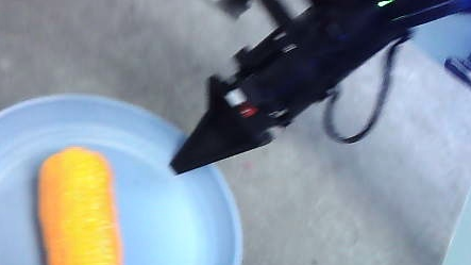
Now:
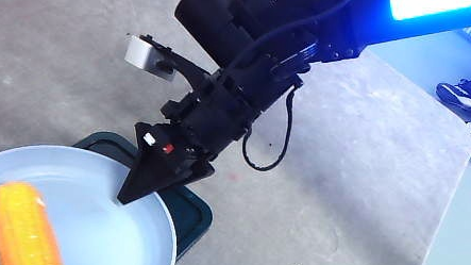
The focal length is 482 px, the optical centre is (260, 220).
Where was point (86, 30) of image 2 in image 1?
[87, 8]
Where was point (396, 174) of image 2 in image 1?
[415, 158]
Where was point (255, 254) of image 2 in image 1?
[272, 249]
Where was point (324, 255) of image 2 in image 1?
[344, 249]
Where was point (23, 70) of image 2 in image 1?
[21, 53]
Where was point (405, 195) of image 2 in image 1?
[426, 181]
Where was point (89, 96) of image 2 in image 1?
[92, 80]
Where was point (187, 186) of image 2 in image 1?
hidden
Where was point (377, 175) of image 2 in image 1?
[397, 160]
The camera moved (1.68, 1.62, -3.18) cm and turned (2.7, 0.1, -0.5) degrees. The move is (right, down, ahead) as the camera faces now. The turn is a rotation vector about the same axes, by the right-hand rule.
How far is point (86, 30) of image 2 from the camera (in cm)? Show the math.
Same point in image 1: (87, 8)
Lens distortion: small
Without the rotation = (87, 8) rotated by (-2.7, -0.1, 0.5) degrees = (91, 33)
Shift in x = 91 − 86 = 5 px, too small to triangulate
Estimated depth ≈ 65.4 cm
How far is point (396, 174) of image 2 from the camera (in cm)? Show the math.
Same point in image 1: (415, 158)
Lens distortion: small
Without the rotation = (415, 158) rotated by (-2.7, -0.1, 0.5) degrees = (414, 182)
Shift in x = 414 − 396 = 18 px
Pixels from centre = 414 − 260 = 154 px
Depth = (focal length × move right − pixels from centre × move ahead) ÷ shift = (482 × 1.68 − 154 × (-3.18)) ÷ 18 = (809.76 − (-489.72)) ÷ 18 = 1299.48 ÷ 18 = 72.2 cm
